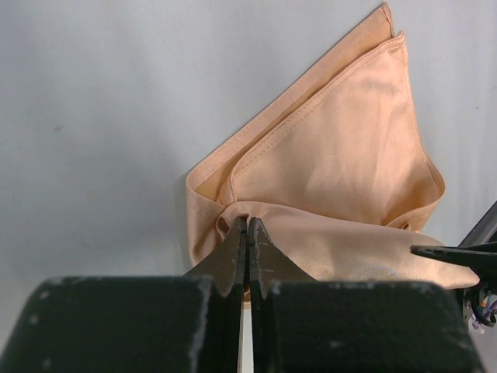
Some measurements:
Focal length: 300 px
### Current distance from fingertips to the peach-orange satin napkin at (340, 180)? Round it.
Estimated at 9 cm.

